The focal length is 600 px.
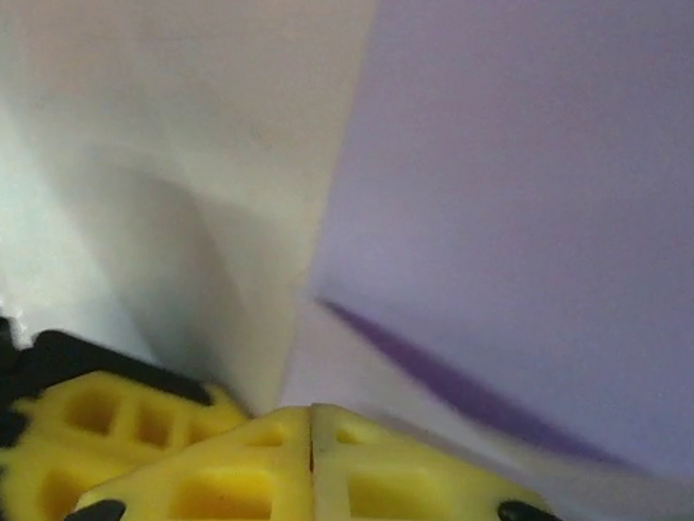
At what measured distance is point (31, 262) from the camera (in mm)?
219

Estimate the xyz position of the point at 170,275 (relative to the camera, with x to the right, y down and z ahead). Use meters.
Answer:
(-0.045, 0.004, 0.149)

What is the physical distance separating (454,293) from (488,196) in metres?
0.02

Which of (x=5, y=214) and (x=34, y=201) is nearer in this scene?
(x=34, y=201)

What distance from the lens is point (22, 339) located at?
0.807 feet

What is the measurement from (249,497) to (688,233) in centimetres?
6.0

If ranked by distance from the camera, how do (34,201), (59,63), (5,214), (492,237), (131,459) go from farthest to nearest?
(5,214) → (34,201) → (59,63) → (131,459) → (492,237)

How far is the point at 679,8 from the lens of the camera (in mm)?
64

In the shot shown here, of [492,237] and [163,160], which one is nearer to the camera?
[492,237]

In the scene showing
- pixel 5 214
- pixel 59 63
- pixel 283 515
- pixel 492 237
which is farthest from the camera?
pixel 5 214

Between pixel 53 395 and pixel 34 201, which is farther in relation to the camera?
pixel 34 201

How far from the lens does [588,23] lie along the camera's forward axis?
0.07 metres

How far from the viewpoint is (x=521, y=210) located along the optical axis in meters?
0.08

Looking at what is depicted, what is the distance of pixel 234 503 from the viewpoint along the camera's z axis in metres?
0.07

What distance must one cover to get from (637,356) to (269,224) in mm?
69

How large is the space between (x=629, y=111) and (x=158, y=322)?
0.13m

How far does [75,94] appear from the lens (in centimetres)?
16.5

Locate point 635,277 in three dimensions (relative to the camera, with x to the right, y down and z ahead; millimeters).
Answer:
(35, 2, 74)

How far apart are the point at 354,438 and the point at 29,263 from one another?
0.19 meters

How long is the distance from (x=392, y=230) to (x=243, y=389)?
0.202ft

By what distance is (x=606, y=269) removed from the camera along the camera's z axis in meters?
0.08

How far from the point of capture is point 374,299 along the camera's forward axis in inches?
4.09

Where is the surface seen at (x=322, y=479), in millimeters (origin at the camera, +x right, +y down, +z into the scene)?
(-3, 25, 70)
